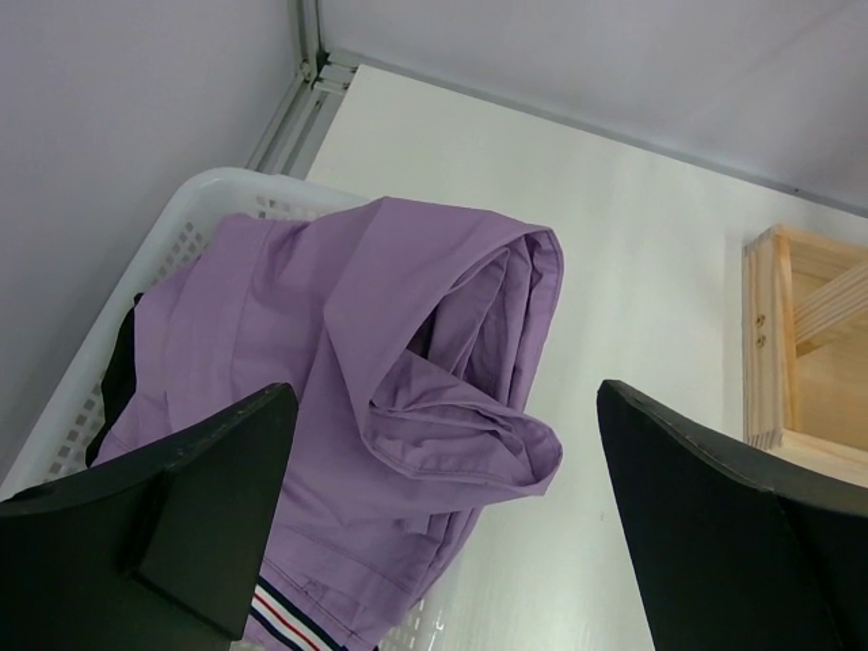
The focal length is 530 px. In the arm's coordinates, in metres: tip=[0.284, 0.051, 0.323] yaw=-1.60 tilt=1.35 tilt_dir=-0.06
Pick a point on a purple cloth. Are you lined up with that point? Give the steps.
Purple cloth: pixel (411, 441)
Where the gripper would land if it went straight down: (409, 479)
Error right in the picture ≈ 0.000 m
Error up in the picture ≈ 0.020 m
Picture right, in the arm's axes = (cos(yaw), sin(yaw)) = (cos(-1.60), sin(-1.60)) = (-0.029, -1.000)
Picture up, in the arm's axes = (-sin(yaw), cos(yaw)) = (1.000, -0.029)
Move = error right * picture right + error up * picture up = 0.000 * (-0.029, -1.000) + 0.020 * (1.000, -0.029) = (0.020, -0.001) m
New position = tip + move = (0.284, 0.051) + (0.020, -0.001) = (0.304, 0.050) m
Distance to move = sqrt(0.020^2 + (-0.001)^2) = 0.02002 m
Lined up (within 0.02 m)? 0.02002 >= 0.02, so no
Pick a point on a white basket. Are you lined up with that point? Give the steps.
White basket: pixel (212, 195)
Where the gripper would land if it went straight down: (409, 479)
Error right in the picture ≈ -0.157 m
Error up in the picture ≈ 0.227 m
Picture right, in the arm's axes = (cos(yaw), sin(yaw)) = (cos(-1.60), sin(-1.60)) = (-0.029, -1.000)
Picture up, in the arm's axes = (-sin(yaw), cos(yaw)) = (1.000, -0.029)
Move = error right * picture right + error up * picture up = -0.157 * (-0.029, -1.000) + 0.227 * (1.000, -0.029) = (0.232, 0.150) m
New position = tip + move = (0.284, 0.051) + (0.232, 0.150) = (0.516, 0.201) m
Distance to move = sqrt(0.232^2 + 0.150^2) = 0.276 m
Lined up (within 0.02 m)? 0.276 >= 0.02, so no
